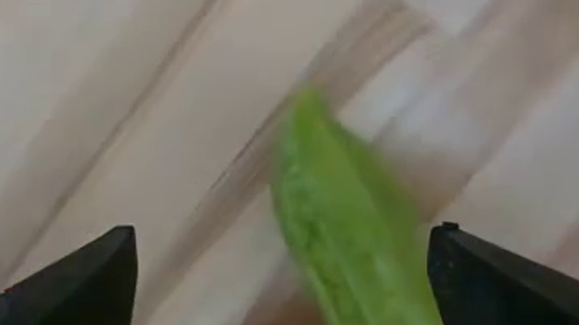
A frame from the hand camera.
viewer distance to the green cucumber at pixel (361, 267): 19.8 cm
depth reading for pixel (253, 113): 24.3 cm
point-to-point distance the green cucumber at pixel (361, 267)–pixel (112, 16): 16.4 cm
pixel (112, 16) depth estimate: 24.6 cm
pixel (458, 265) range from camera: 9.8 cm
